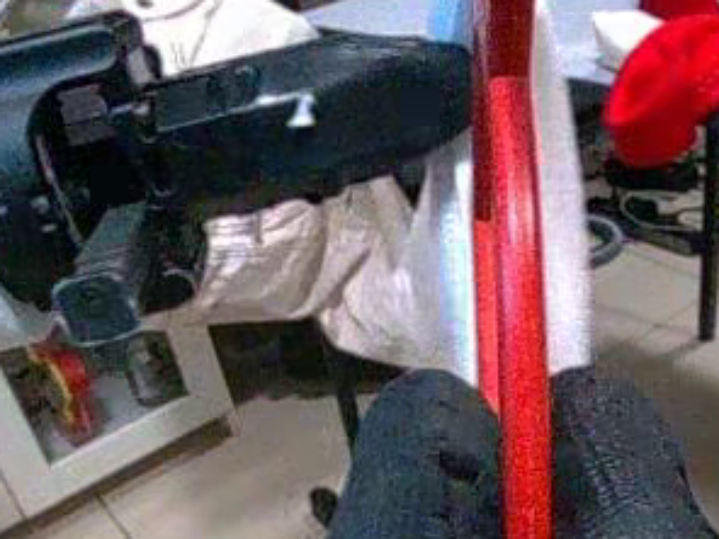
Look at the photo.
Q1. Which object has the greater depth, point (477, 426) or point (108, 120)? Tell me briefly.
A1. Probably point (108, 120).

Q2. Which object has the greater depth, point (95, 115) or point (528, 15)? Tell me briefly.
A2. Probably point (95, 115).

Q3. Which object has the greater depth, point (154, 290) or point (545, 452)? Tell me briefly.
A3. Probably point (154, 290).

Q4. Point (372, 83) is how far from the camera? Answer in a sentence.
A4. It's 19.3 cm away.

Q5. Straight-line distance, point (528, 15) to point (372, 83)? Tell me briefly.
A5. Roughly 11.3 cm in a straight line.

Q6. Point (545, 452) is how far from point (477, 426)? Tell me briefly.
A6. About 0.9 cm.

